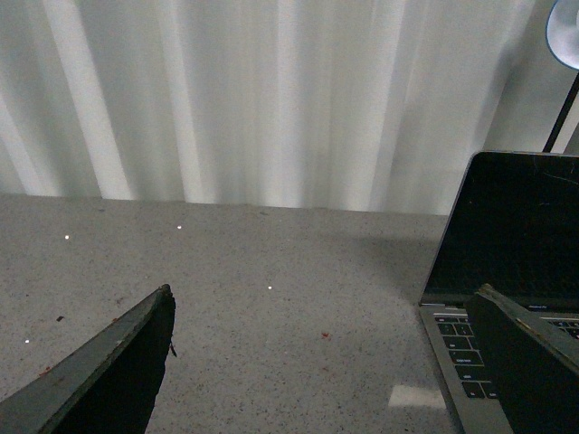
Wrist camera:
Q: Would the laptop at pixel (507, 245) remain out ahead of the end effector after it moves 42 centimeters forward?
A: no
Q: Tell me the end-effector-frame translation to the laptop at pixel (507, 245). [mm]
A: right by 220, down by 140 and forward by 235
